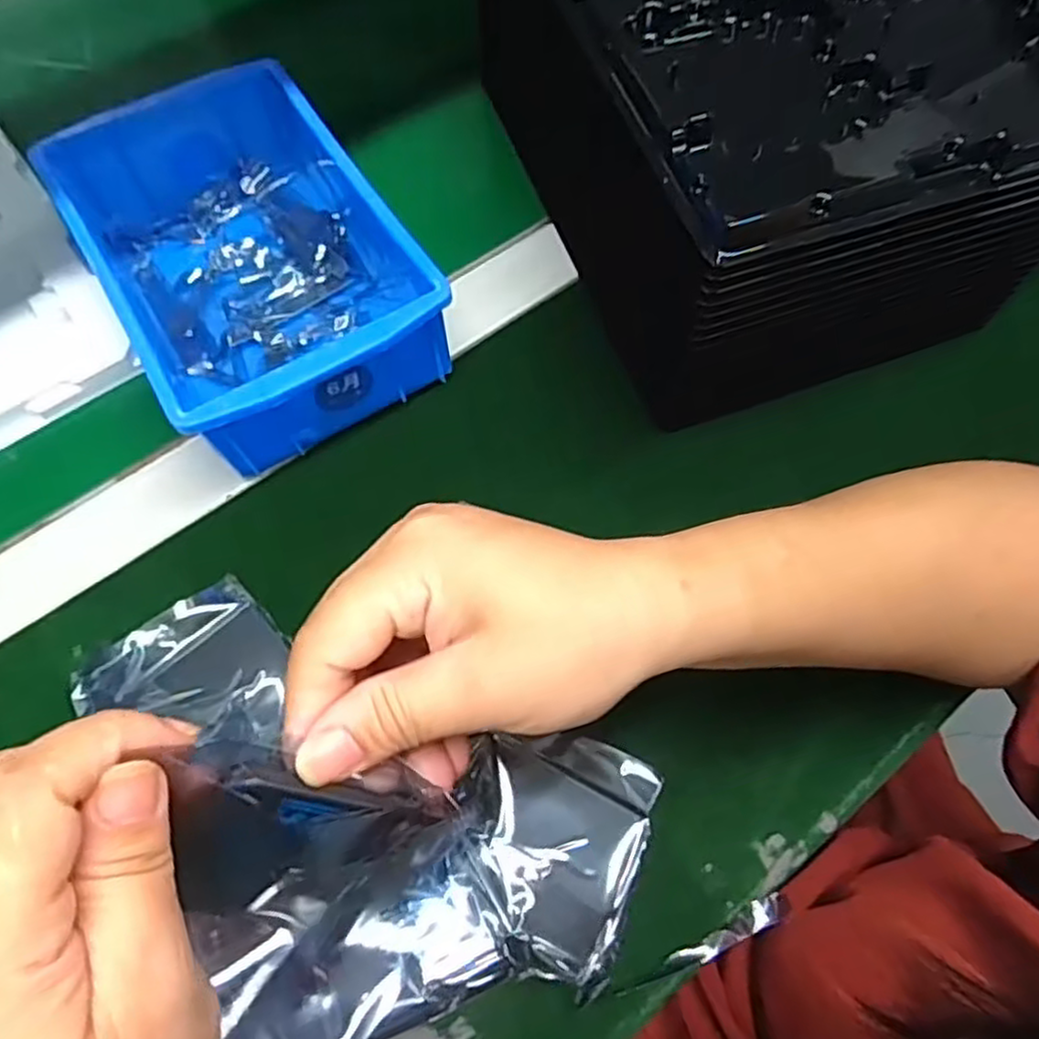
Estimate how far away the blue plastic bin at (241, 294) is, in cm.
36.6
